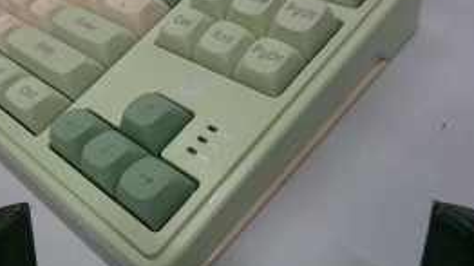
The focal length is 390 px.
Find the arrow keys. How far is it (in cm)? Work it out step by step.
Location: (123, 149)
Edges: (92, 178), (126, 140)
Size in pixels = √((126 - 92)² + (178 - 140)²) = 51 px
Physical size ≈ 1.6 cm
Depth = focal length × physical size / size in pixels = 390 × 1.6 / 51 = 12.2 cm
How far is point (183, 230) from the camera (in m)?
0.111
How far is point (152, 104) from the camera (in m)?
0.128
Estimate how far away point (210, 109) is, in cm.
12.8
